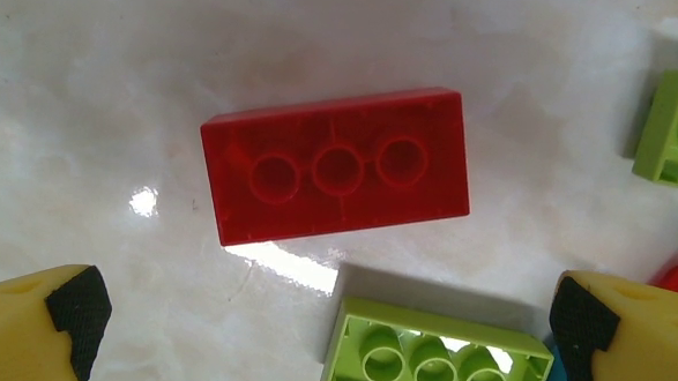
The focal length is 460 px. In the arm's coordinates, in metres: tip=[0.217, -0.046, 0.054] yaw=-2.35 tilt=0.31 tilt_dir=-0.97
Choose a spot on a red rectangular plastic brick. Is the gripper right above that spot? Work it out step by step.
Red rectangular plastic brick: pixel (336, 165)
Where the gripper would land: (321, 242)
Gap right in the picture ≈ 0.004 m
Gap up in the picture ≈ 0.020 m
Picture right, in the arm's axes = (cos(yaw), sin(yaw)) = (cos(-2.35), sin(-2.35)) = (-0.703, -0.711)
Picture up, in the arm's axes = (-sin(yaw), cos(yaw)) = (0.711, -0.703)
Move = gap right × picture right + gap up × picture up = 0.004 × (-0.703, -0.711) + 0.020 × (0.711, -0.703) = (0.011, -0.017) m
New position = tip + move = (0.217, -0.046) + (0.011, -0.017) = (0.228, -0.063) m
Distance to move = √(0.011² + (-0.017)²) = 0.02025 m
Lined up (within 0.02 m)? 0.02025 ≥ 0.02, so no
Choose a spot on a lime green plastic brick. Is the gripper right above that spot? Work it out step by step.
Lime green plastic brick: pixel (429, 359)
Where the gripper would land: (321, 242)
Gap right in the picture ≈ 0.032 m
Gap up in the picture ≈ -0.040 m
Picture right, in the arm's axes = (cos(yaw), sin(yaw)) = (cos(-2.35), sin(-2.35)) = (-0.703, -0.711)
Picture up, in the arm's axes = (-sin(yaw), cos(yaw)) = (0.711, -0.703)
Move = gap right × picture right + gap up × picture up = 0.032 × (-0.703, -0.711) + (-0.040) × (0.711, -0.703) = (-0.051, 0.005) m
New position = tip + move = (0.217, -0.046) + (-0.051, 0.005) = (0.166, -0.041) m
Distance to move = √((-0.051)² + 0.005²) = 0.051 m
Lined up (within 0.02 m)? 0.051 ≥ 0.02, so no
